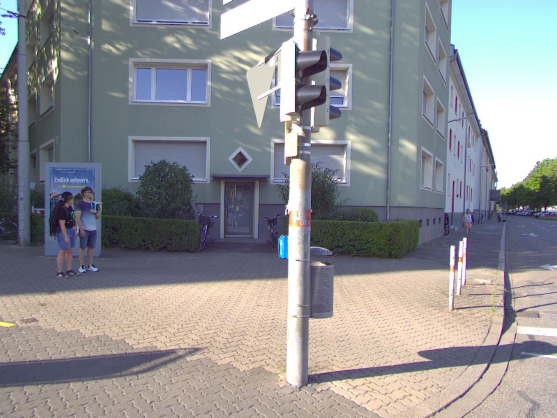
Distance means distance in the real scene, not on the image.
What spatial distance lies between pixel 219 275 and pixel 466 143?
35.5 meters

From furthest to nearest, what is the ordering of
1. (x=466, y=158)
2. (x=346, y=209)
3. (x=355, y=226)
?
1. (x=466, y=158)
2. (x=346, y=209)
3. (x=355, y=226)

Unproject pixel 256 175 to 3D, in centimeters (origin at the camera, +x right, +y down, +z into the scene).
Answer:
(-82, -119, 1514)

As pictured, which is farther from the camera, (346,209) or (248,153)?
(248,153)

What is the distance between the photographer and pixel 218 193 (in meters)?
16.1

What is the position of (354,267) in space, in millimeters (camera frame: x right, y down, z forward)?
(1927, 1448, 10977)

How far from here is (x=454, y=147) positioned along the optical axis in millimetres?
30843

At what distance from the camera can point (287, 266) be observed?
34.1ft

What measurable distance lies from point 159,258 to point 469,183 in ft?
132

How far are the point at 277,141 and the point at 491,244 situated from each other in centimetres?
1115

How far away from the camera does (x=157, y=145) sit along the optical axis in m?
16.1

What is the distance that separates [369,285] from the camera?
8458 millimetres

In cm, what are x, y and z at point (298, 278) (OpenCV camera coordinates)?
(40, 140, 879)

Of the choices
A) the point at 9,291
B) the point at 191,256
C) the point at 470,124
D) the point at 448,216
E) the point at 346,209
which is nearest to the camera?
the point at 9,291

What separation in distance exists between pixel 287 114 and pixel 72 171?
8.47m

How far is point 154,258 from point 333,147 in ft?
30.0

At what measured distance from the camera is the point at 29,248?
11213 mm

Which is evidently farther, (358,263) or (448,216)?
(448,216)

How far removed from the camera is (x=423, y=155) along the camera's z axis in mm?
20169

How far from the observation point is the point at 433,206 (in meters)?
20.9

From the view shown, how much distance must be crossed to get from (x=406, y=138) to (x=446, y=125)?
8607mm

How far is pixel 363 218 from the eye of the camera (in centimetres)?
1473

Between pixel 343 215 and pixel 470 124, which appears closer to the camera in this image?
pixel 343 215
